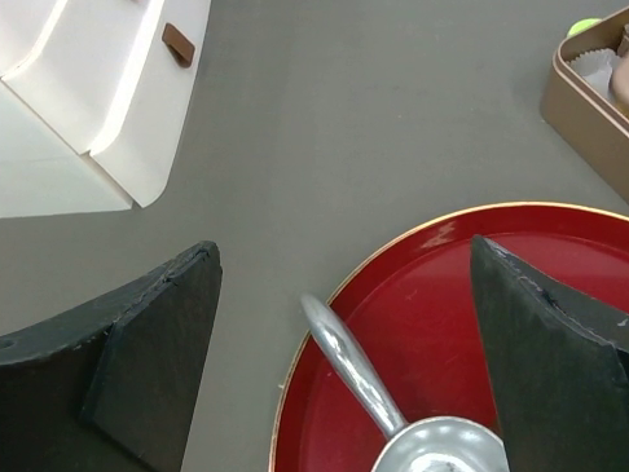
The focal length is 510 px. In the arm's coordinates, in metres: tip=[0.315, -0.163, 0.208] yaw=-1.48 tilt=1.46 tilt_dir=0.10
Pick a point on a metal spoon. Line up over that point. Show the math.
Metal spoon: pixel (365, 380)
Going straight down, the gripper lands at: (380, 376)
Gap right in the image: about -0.008 m
Gap up in the image: about -0.002 m
Image right, in the arm's axes = (cos(yaw), sin(yaw)) = (cos(-1.48), sin(-1.48)) = (0.091, -0.996)
Image up, in the arm's axes = (-sin(yaw), cos(yaw)) = (0.996, 0.091)
Move = gap right * image right + gap up * image up = -0.008 * (0.091, -0.996) + (-0.002) * (0.996, 0.091) = (-0.003, 0.008) m
Goal = tip + move = (0.315, -0.163) + (-0.003, 0.008) = (0.312, -0.155) m
Distance to move = sqrt((-0.003)^2 + 0.008^2) = 0.009 m
Lined up to begin with (within 0.02 m)? 0.009 < 0.02, so yes
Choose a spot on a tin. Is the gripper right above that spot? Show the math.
Tin: pixel (605, 135)
Going straight down, the gripper lands at: (380, 376)
Gap right in the image: about 0.155 m
Gap up in the image: about 0.149 m
Image right, in the arm's axes = (cos(yaw), sin(yaw)) = (cos(-1.48), sin(-1.48)) = (0.091, -0.996)
Image up, in the arm's axes = (-sin(yaw), cos(yaw)) = (0.996, 0.091)
Move = gap right * image right + gap up * image up = 0.155 * (0.091, -0.996) + 0.149 * (0.996, 0.091) = (0.163, -0.141) m
Goal = tip + move = (0.315, -0.163) + (0.163, -0.141) = (0.478, -0.304) m
Distance to move = sqrt(0.163^2 + (-0.141)^2) = 0.216 m
Lined up (within 0.02 m)? 0.216 >= 0.02, so no
